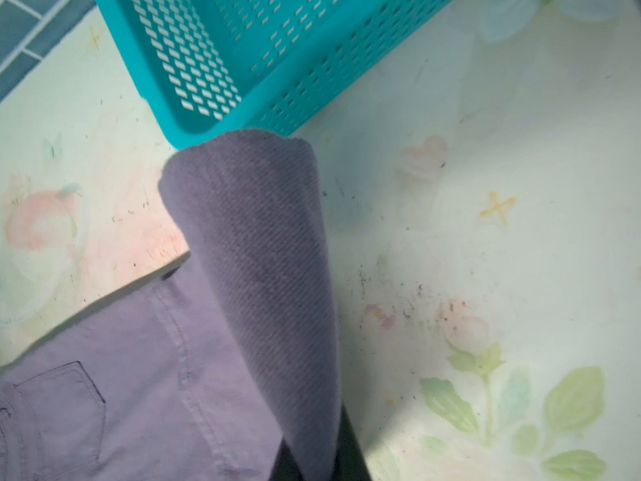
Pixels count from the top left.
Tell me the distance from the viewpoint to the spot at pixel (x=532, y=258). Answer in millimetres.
Approx. 212 mm

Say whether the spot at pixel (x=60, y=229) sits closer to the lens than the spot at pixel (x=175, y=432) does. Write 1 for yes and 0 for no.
0

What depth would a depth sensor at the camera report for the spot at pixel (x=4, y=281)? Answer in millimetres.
Approx. 406 mm

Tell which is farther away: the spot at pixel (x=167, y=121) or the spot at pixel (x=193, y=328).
The spot at pixel (x=193, y=328)

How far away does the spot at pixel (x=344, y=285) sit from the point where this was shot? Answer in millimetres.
Approx. 253 mm

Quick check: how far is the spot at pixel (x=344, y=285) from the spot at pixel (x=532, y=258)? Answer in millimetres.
Approx. 146 mm

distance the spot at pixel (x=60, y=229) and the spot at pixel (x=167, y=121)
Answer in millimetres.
Approx. 329 mm

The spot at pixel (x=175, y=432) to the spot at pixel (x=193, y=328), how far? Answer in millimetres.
Approx. 105 mm

